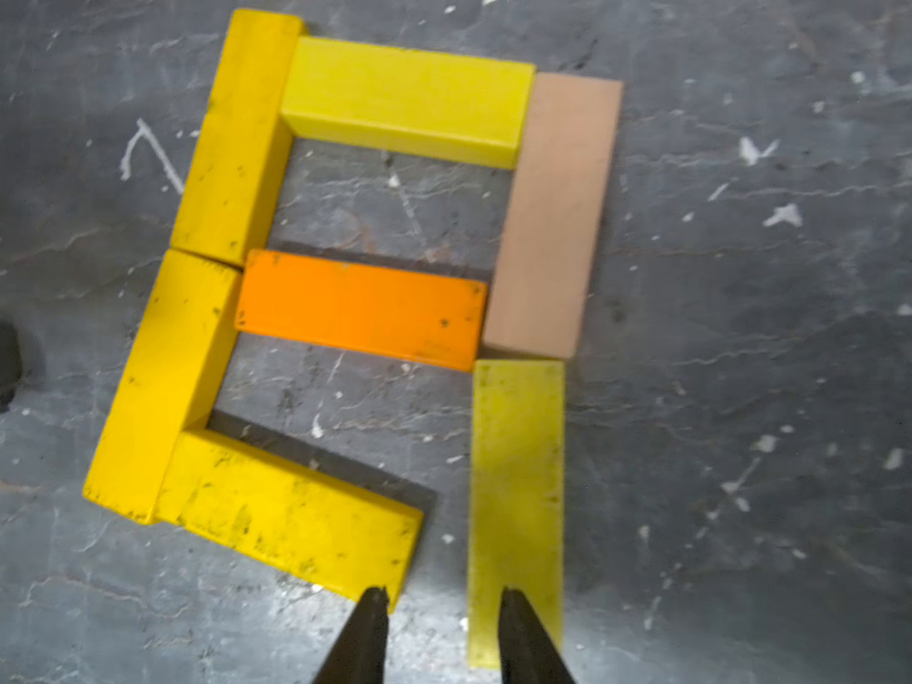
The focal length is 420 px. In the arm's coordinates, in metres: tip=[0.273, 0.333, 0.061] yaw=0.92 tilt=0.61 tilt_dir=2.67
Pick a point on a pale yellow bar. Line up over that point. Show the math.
Pale yellow bar: pixel (515, 501)
Spot straight below the gripper: (465, 559)
Error right in the picture ≈ 0.016 m
Error up in the picture ≈ 0.017 m
Picture right, in the arm's axes = (cos(yaw), sin(yaw)) = (cos(0.92), sin(0.92)) = (0.606, 0.796)
Picture up, in the arm's axes = (-sin(yaw), cos(yaw)) = (-0.796, 0.606)
Move = error right × picture right + error up × picture up = 0.016 × (0.606, 0.796) + 0.017 × (-0.796, 0.606) = (-0.004, 0.023) m
New position = tip + move = (0.273, 0.333) + (-0.004, 0.023) = (0.269, 0.356) m
Distance to move = √((-0.004)² + 0.023²) = 0.023 m
Lined up already (within 0.02 m)? 0.023 ≥ 0.02, so no
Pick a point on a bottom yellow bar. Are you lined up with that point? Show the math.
Bottom yellow bar: pixel (288, 513)
Spot straight below the gripper: (465, 559)
Error right in the picture ≈ -0.060 m
Error up in the picture ≈ 0.012 m
Picture right, in the arm's axes = (cos(yaw), sin(yaw)) = (cos(0.92), sin(0.92)) = (0.606, 0.796)
Picture up, in the arm's axes = (-sin(yaw), cos(yaw)) = (-0.796, 0.606)
Move = error right × picture right + error up × picture up = -0.060 × (0.606, 0.796) + 0.012 × (-0.796, 0.606) = (-0.046, -0.040) m
New position = tip + move = (0.273, 0.333) + (-0.046, -0.040) = (0.227, 0.293) m
Distance to move = √((-0.046)² + (-0.040)²) = 0.061 m
Lined up (within 0.02 m)? 0.061 ≥ 0.02, so no
